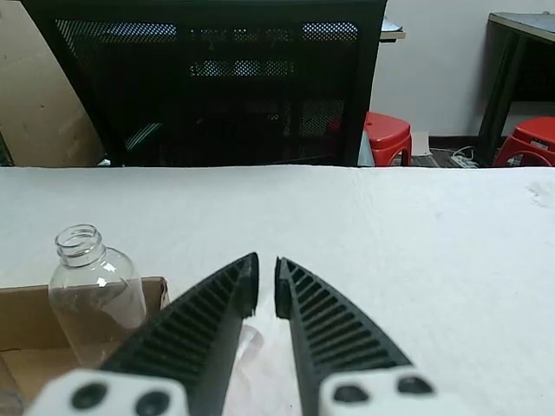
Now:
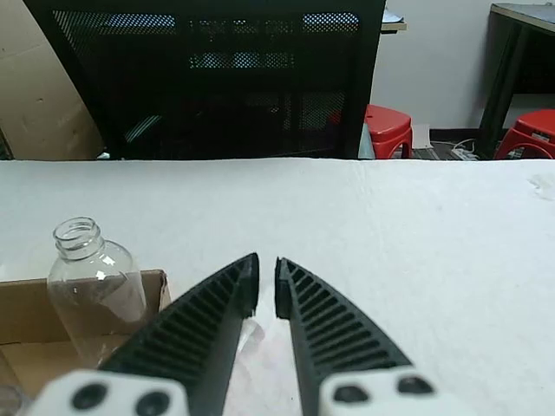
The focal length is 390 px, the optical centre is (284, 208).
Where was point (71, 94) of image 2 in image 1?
[72, 101]
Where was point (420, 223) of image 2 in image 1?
[419, 230]
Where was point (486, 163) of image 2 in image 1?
[486, 170]
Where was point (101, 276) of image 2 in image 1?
[102, 283]
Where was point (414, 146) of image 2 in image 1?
[413, 154]
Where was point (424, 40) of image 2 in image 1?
[423, 48]
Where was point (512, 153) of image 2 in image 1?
[511, 161]
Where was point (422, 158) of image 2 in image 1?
[422, 165]
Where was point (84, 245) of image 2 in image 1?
[86, 252]
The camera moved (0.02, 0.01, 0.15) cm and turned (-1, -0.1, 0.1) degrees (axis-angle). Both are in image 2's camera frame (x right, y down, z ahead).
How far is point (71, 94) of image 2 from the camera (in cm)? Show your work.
In image 1: (72, 101)
Lens distortion: small
Without the rotation = (72, 101) rotated by (1, 0.1, -0.1) degrees = (72, 94)
Disparity in x = 72 - 71 = 1 px, too small to triangulate
Depth ≈ 142.3 cm
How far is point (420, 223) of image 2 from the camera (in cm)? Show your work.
In image 1: (419, 230)
Lens distortion: small
Without the rotation = (419, 230) rotated by (1, 0.1, -0.1) degrees = (420, 223)
Disparity in x = 420 - 420 = 0 px, too small to triangulate
Depth ≈ 37.7 cm
